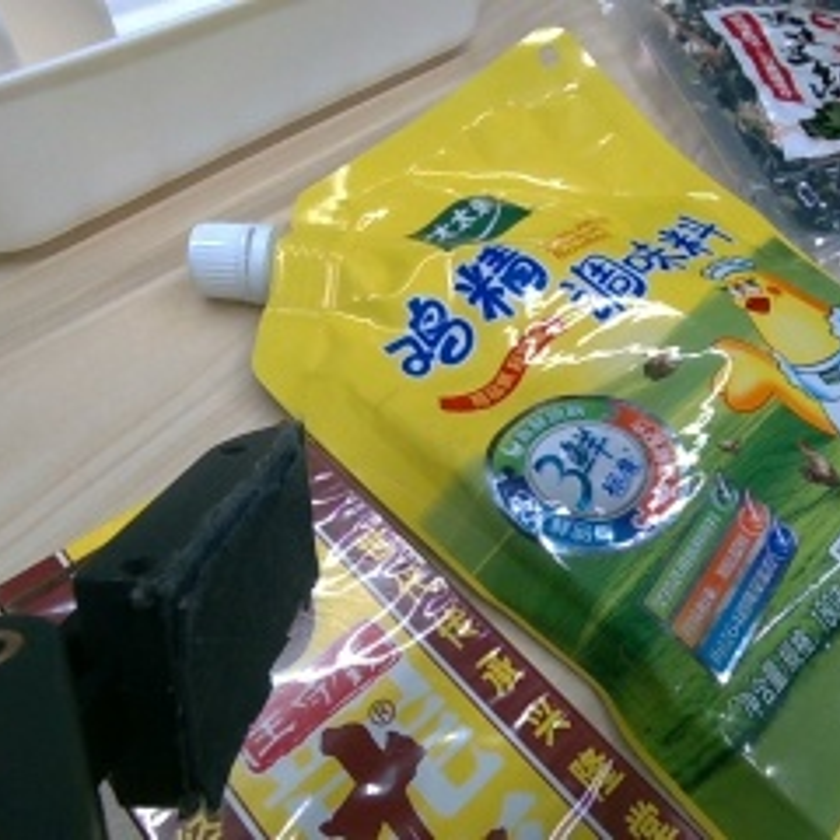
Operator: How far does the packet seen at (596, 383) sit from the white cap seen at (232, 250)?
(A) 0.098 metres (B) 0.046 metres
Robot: (A) 0.098 metres
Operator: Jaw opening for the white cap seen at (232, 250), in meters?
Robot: 0.020 metres
